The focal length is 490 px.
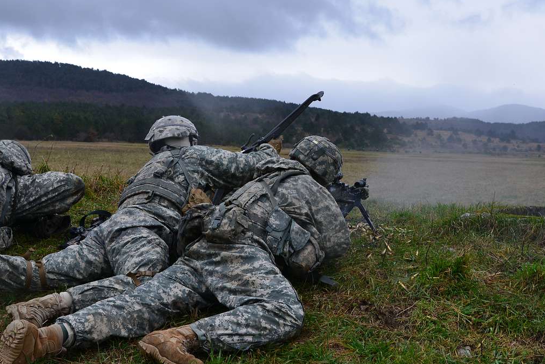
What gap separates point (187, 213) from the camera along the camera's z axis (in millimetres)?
4089

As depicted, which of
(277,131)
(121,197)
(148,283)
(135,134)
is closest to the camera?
(148,283)

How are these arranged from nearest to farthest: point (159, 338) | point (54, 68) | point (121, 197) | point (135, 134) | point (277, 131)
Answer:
point (159, 338), point (121, 197), point (277, 131), point (135, 134), point (54, 68)

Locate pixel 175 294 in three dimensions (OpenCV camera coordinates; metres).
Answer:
(-0.77, 0.89, 3.82)

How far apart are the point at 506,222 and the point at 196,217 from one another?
4.41 metres

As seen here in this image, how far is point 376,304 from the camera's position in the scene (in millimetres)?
4363

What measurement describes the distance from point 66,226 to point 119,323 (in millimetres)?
3511

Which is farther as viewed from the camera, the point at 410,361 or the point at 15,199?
the point at 15,199

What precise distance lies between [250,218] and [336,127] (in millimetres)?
10952

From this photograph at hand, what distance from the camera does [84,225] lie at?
622 centimetres

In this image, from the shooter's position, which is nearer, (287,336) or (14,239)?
(287,336)

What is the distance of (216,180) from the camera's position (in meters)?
5.63

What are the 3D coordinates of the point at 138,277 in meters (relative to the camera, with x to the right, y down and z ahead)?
(-1.16, 0.82, 4.14)

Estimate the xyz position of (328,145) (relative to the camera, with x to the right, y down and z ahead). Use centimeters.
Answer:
(60, -38, 529)

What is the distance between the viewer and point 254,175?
5553mm

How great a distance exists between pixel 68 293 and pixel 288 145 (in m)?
8.11

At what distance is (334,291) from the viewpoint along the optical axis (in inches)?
186

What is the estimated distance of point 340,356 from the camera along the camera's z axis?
3.42 meters

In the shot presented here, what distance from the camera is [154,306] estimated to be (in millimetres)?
3693

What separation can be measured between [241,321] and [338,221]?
180 cm

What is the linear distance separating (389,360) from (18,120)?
83.2 ft

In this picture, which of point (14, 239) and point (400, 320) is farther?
point (14, 239)

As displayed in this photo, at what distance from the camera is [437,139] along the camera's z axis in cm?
2027
